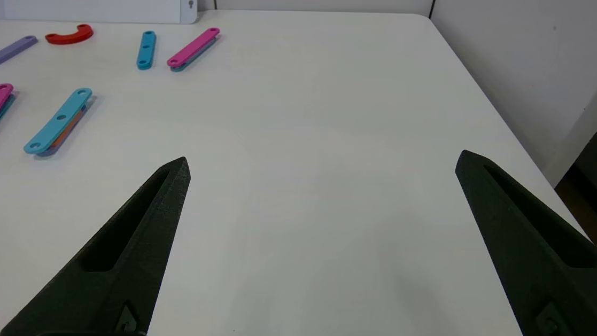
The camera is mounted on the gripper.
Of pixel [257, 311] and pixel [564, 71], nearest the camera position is pixel [257, 311].
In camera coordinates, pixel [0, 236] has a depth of 10.3 in.
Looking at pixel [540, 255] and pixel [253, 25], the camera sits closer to pixel [540, 255].
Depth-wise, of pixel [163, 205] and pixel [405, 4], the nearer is pixel [163, 205].
